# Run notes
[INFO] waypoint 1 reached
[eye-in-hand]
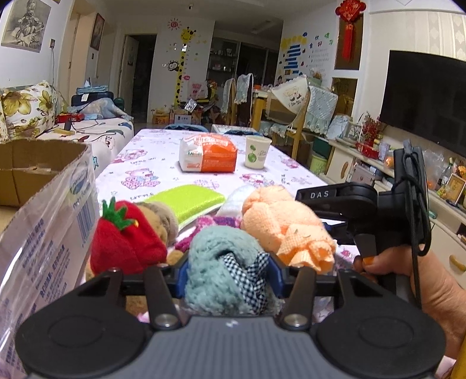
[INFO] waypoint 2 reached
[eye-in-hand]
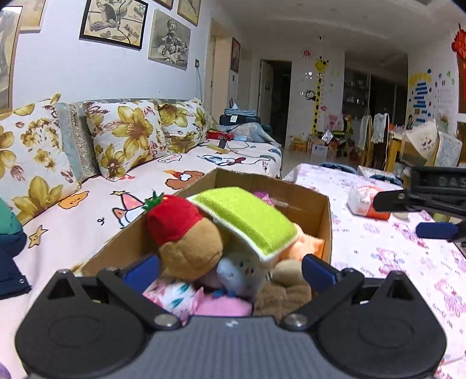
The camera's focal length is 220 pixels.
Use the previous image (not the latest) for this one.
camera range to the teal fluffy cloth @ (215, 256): 111 millimeters
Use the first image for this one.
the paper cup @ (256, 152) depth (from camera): 476 millimeters
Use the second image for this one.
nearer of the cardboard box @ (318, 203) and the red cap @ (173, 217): the red cap
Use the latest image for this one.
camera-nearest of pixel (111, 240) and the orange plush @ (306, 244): pixel (111, 240)
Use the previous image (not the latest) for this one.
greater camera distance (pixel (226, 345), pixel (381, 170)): pixel (381, 170)
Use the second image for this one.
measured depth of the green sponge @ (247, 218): 196 millimeters
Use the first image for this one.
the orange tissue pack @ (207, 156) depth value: 404 millimeters
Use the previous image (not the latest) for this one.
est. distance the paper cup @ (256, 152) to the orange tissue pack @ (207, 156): 123 millimeters
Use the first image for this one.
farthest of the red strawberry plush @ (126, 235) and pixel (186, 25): pixel (186, 25)
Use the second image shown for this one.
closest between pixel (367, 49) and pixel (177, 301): pixel (177, 301)
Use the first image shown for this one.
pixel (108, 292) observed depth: 69 millimeters
